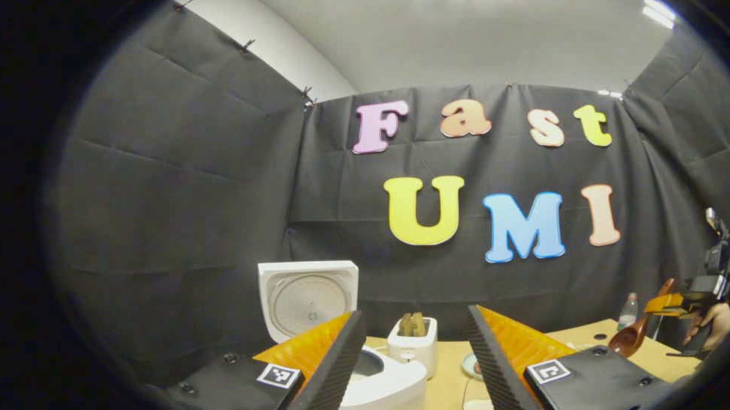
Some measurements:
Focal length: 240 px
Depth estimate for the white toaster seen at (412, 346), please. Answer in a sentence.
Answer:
The camera is separated from the white toaster seen at (412, 346) by 53.8 centimeters.
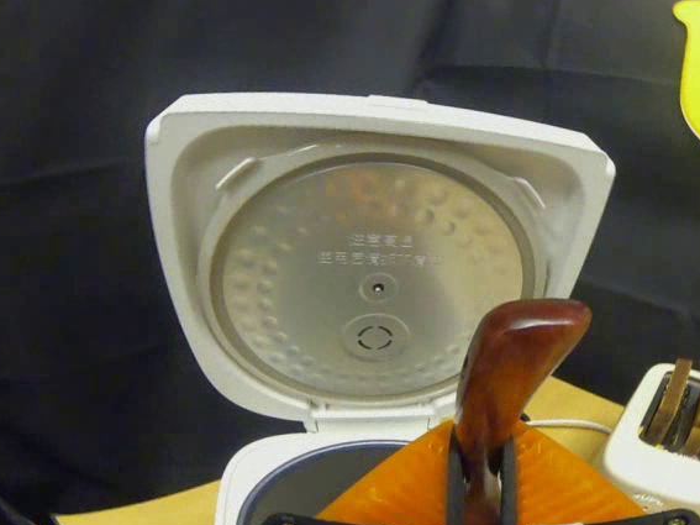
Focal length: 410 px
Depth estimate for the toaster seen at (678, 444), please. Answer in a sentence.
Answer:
The camera is separated from the toaster seen at (678, 444) by 20.3 centimeters.
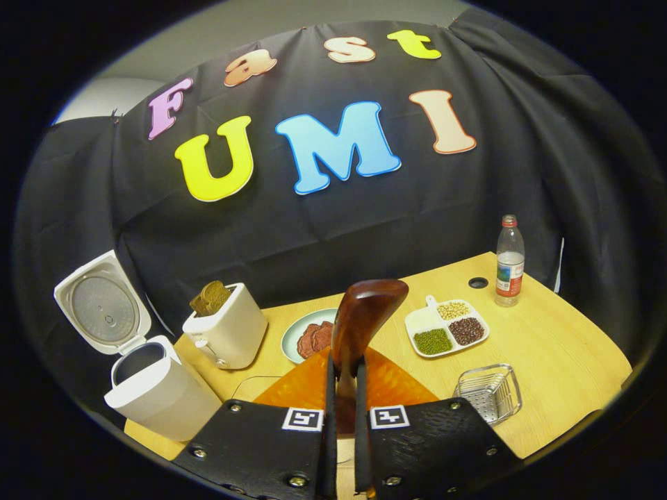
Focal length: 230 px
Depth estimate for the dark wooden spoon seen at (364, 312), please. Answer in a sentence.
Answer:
The camera is separated from the dark wooden spoon seen at (364, 312) by 9.3 centimeters.
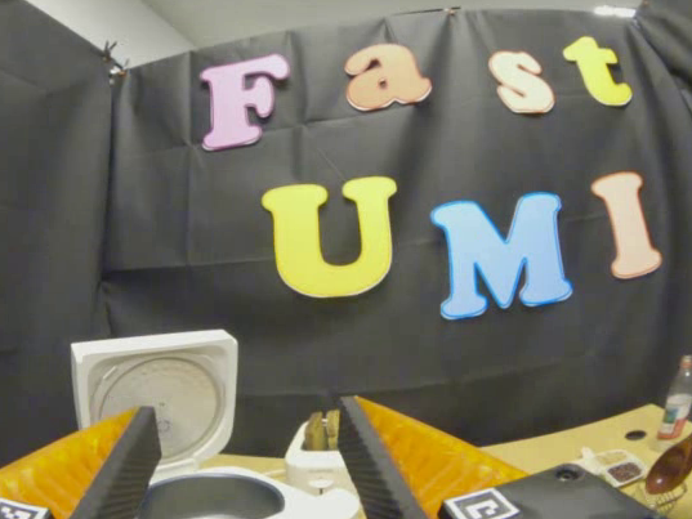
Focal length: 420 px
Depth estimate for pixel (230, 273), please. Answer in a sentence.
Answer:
The camera is separated from pixel (230, 273) by 108.1 centimeters.
